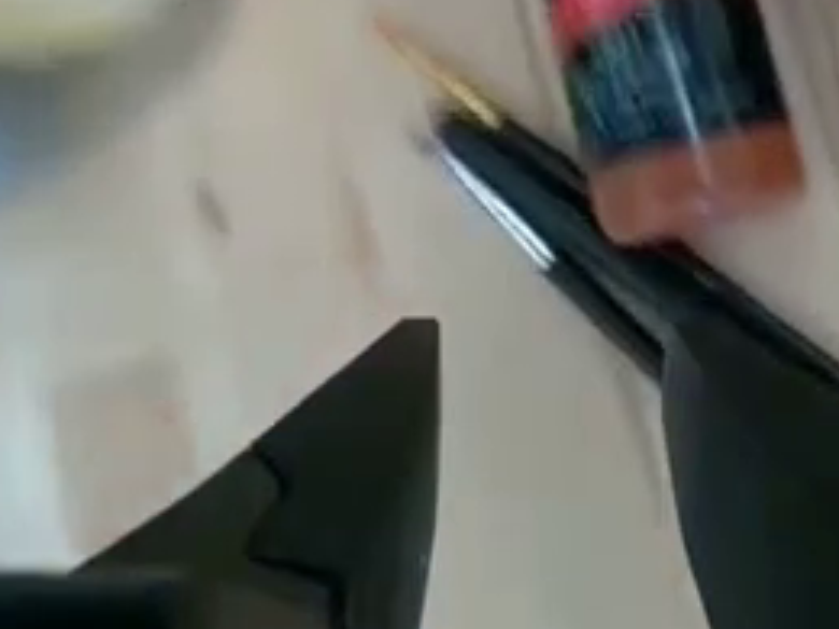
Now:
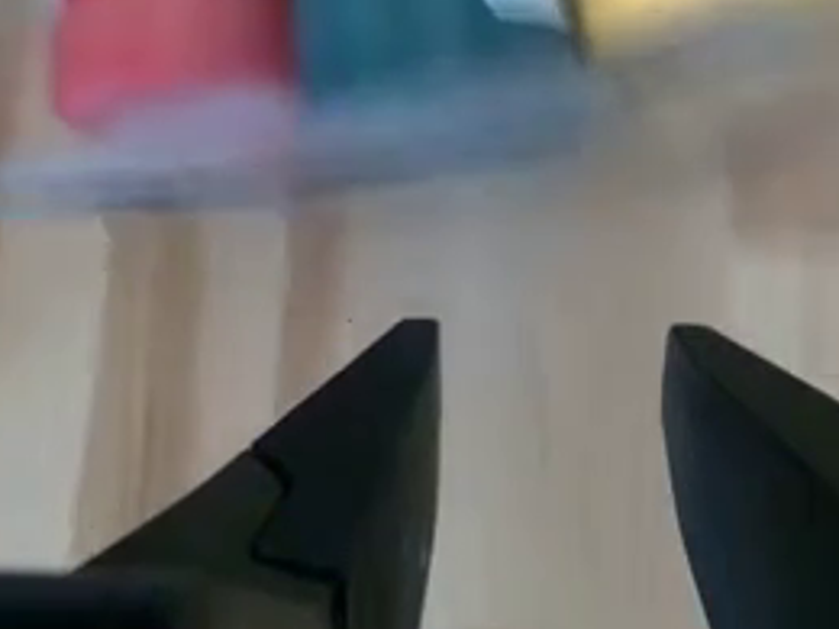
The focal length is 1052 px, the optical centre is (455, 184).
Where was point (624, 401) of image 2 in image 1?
[87, 169]
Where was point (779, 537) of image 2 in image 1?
on the gripper
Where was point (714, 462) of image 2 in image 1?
on the gripper
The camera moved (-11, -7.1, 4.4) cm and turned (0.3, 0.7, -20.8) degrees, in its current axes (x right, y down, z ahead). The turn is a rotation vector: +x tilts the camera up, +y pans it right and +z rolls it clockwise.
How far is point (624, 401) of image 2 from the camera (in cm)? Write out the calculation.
In image 1: (87, 169)
Lens distortion: small
Without the rotation = (87, 169) rotated by (-0.3, -0.7, 20.8) degrees = (101, 42)
Disparity in x = 101 − 624 = -523 px
Pixels from centre = 101 − 455 = -354 px
Depth = (focal length × move right − pixels from centre × move ahead) / disparity = (1052 × (-11) − (-354) × 4.4) / (-523) = (-11572 − (-1557.6)) / (-523) = -10014.4 / (-523) = 19.1 cm
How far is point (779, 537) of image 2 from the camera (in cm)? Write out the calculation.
In image 1: it moves with the camera, so can't triangulate
Depth ≈ 7.6 cm
